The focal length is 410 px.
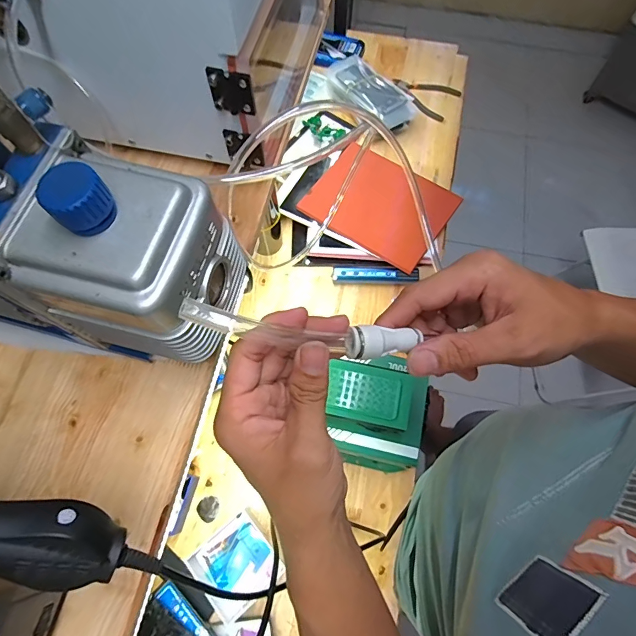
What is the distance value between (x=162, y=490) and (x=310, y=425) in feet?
0.69

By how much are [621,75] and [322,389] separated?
1.84 meters

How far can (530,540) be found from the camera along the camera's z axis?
25.2 centimetres

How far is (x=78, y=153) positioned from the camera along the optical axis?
0.29m

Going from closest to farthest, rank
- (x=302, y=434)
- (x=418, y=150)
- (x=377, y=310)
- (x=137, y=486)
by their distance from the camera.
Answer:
(x=302, y=434) → (x=137, y=486) → (x=377, y=310) → (x=418, y=150)

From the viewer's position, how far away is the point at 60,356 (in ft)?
1.29

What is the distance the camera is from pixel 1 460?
361mm

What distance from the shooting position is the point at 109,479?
0.36 meters

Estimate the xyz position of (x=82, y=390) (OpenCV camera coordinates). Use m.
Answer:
(-0.223, 0.069, 0.385)

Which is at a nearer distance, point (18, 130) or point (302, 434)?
point (302, 434)

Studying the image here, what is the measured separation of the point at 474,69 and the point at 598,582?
2.01 meters

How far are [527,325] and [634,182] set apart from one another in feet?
6.45

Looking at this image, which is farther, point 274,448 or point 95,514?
point 95,514

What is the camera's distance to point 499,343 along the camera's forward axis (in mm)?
232

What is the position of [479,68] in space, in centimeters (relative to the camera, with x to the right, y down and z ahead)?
(67.2, -103.7, 173.8)

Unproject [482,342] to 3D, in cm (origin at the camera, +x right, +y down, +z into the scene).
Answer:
(9.3, 1.4, 23.4)

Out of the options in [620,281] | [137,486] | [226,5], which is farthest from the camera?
[620,281]

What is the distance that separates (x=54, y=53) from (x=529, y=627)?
21.61 inches

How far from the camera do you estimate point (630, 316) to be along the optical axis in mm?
254

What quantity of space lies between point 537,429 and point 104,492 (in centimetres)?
37.5

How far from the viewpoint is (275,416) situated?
250 millimetres

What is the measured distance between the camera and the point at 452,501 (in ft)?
1.14

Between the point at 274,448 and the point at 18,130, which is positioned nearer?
the point at 274,448
